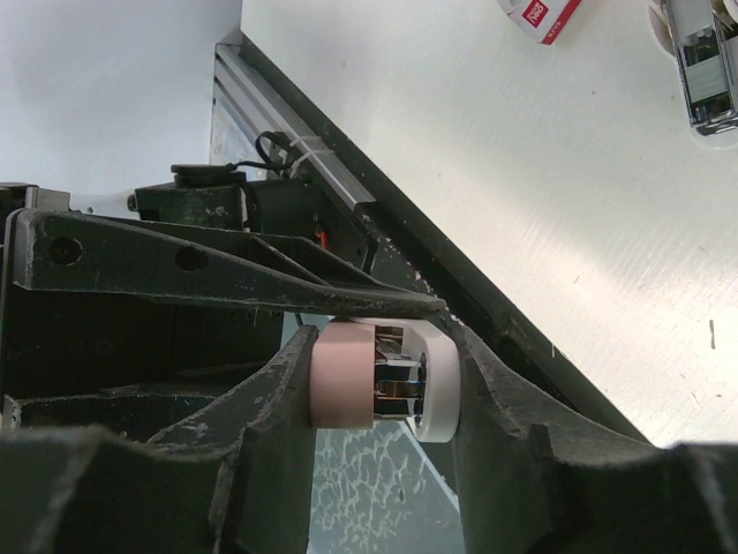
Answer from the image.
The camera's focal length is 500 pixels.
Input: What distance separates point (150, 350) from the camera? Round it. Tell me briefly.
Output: That's 16 centimetres.
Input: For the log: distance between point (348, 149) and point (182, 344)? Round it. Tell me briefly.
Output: Approximately 29 centimetres.
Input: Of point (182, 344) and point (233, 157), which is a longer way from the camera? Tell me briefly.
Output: Probably point (233, 157).
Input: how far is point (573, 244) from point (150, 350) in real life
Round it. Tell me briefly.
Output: The distance is about 20 centimetres.
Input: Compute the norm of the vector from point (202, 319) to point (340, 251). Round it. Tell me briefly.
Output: Best guess: 26 centimetres.
